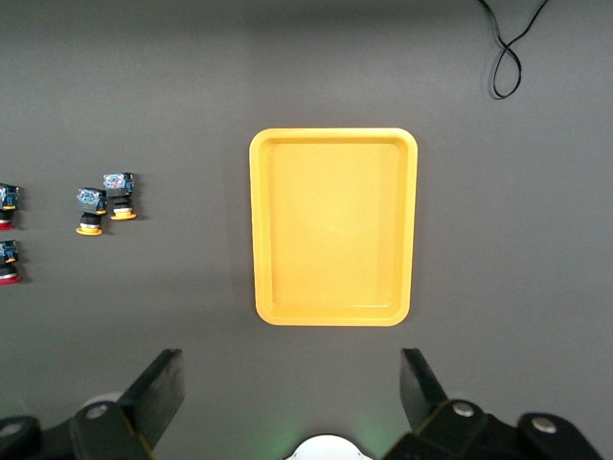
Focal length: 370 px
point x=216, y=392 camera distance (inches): 28.4
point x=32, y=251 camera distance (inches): 26.6
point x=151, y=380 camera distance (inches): 4.9
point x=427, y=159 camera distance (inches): 23.9
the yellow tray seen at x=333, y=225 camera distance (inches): 25.0
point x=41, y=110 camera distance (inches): 24.4
